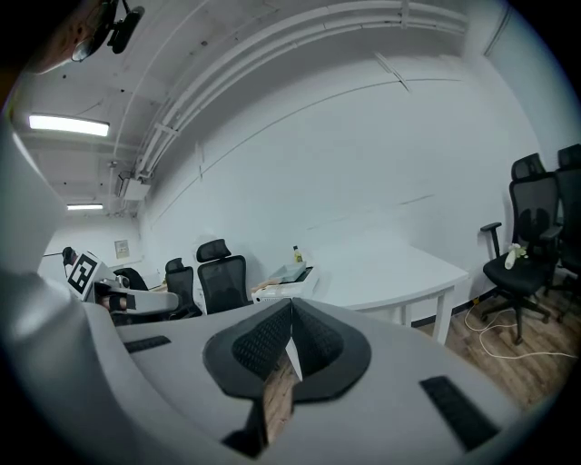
**How far does the spot at (187, 278) lie from the point of view of this shot?**
151 cm

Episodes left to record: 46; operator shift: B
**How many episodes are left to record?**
46 episodes

**The spot at (202, 232) is how far from the camera?**
180 cm

**For this image, determine the depth of the point at (295, 273).**
67 cm

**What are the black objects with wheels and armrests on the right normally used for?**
Sitting on

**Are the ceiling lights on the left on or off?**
On

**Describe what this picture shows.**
A wide-angle view from a gripper in a white-walled office room with black office chairs, a white table, ceiling lights and a wooden floor.

